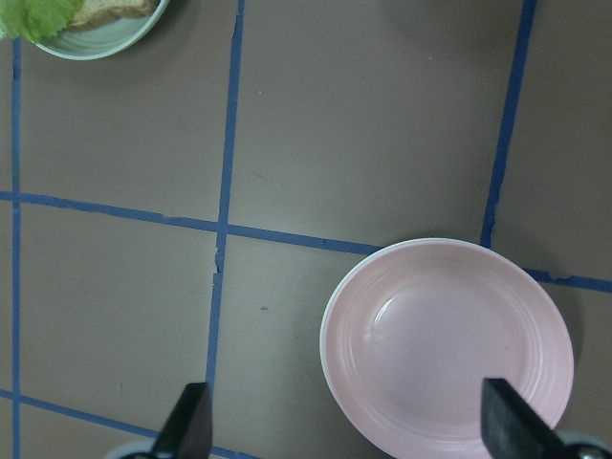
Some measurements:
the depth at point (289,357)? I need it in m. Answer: 0.440 m from the camera.
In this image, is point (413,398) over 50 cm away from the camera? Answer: no
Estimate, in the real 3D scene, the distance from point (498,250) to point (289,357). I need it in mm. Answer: Looks like 220 mm.
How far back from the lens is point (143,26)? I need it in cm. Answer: 40.9 cm, roughly.
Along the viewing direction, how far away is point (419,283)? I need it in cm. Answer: It's 39.4 cm away.
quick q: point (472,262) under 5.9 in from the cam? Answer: no
